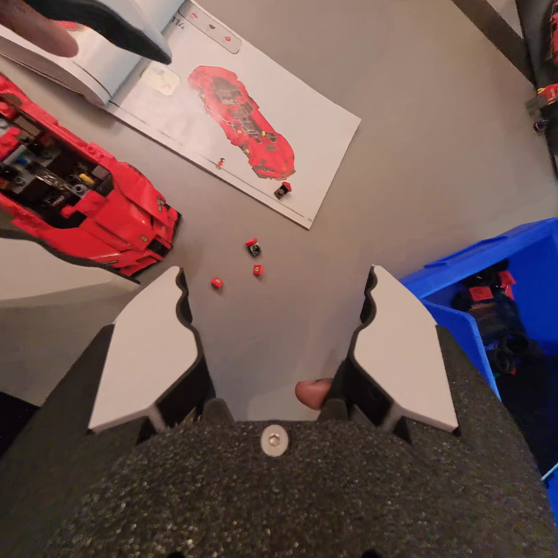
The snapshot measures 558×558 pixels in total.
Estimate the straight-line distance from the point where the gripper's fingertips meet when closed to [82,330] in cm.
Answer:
14.3

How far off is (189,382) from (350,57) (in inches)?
12.66

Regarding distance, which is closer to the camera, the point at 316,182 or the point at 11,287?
the point at 11,287

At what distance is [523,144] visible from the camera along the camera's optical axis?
0.297 meters

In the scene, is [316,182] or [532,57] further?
[532,57]

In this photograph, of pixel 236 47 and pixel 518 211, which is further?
pixel 518 211

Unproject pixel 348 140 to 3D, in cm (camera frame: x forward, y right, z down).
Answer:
(23.0, 6.8, -13.6)

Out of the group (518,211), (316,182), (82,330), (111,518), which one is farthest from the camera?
(518,211)

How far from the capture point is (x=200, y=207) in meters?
0.190

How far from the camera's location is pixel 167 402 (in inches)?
2.45

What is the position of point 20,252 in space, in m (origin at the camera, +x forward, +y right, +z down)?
(0.074, -0.081, -0.008)

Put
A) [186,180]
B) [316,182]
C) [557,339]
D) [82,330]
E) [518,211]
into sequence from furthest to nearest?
[518,211] → [557,339] → [316,182] → [186,180] → [82,330]

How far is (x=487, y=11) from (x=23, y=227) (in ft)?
1.787

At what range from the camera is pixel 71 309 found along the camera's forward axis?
0.162m

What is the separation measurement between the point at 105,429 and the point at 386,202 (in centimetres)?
26.1

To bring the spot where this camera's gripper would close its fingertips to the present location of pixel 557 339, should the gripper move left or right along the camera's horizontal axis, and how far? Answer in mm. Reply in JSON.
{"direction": "right", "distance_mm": 292}

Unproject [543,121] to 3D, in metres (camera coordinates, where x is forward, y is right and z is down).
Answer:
(0.297, 0.337, -0.200)

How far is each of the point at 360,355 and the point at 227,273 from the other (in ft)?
0.455

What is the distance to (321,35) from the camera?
0.756 feet

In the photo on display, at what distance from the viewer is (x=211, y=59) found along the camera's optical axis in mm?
200

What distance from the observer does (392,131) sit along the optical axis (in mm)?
245

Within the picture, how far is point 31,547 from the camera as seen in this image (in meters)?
0.040

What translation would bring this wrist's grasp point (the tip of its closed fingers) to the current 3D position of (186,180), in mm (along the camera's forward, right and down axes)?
(44, -73, -71)

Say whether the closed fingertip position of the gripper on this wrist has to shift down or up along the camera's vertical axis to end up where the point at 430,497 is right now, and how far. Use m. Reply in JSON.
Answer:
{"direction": "down", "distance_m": 0.048}

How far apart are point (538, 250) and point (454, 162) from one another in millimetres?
124

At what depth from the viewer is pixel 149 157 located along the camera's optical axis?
182 millimetres

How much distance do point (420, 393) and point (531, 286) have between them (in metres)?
0.295
